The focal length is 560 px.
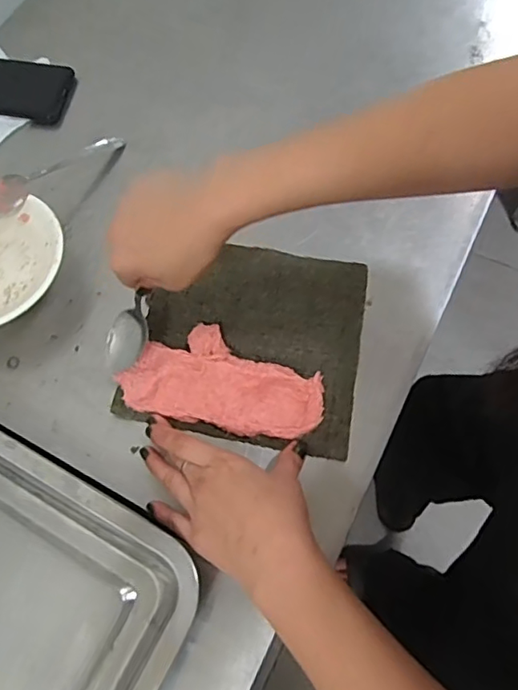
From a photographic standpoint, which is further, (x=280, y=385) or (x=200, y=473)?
(x=280, y=385)

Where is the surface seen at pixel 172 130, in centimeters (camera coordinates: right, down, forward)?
(-9.3, -23.2, 58.4)

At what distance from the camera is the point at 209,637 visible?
0.41 m

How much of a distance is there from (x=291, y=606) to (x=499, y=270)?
1256mm

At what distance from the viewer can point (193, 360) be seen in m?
0.46

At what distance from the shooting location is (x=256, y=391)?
45.8 centimetres

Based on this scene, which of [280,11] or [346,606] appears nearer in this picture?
[346,606]

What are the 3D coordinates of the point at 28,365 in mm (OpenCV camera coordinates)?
(-206, 18, 487)

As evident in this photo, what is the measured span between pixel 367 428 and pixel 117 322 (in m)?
0.22

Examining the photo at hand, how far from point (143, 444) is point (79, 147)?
1.112ft

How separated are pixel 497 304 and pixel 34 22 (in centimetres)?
116.7

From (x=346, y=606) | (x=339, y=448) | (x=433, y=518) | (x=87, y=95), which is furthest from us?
(x=433, y=518)

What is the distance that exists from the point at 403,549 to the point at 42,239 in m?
0.97

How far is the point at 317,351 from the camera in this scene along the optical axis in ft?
1.58

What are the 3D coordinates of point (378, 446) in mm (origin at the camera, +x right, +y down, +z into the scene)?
(95, 80, 459)

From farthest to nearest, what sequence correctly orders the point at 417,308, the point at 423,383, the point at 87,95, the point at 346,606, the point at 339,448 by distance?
the point at 423,383 → the point at 87,95 → the point at 417,308 → the point at 339,448 → the point at 346,606

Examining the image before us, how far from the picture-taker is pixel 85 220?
0.55 metres

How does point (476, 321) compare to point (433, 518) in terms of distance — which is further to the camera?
point (476, 321)

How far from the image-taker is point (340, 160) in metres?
0.32

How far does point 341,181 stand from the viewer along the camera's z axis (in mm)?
323

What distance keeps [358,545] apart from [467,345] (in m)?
0.55

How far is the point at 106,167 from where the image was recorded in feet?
1.85

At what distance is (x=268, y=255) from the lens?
0.52 m
